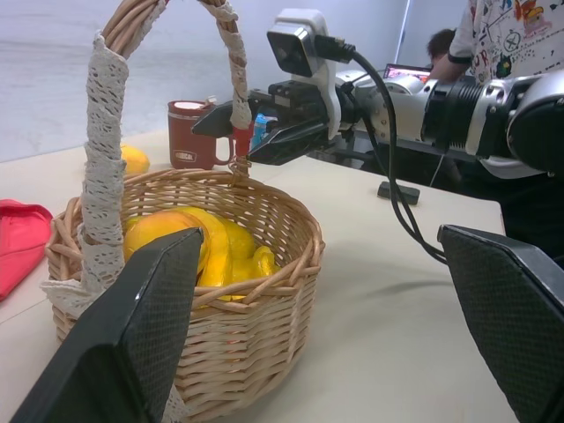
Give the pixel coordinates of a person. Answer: <516, 34>
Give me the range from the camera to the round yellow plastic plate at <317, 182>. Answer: round yellow plastic plate not found
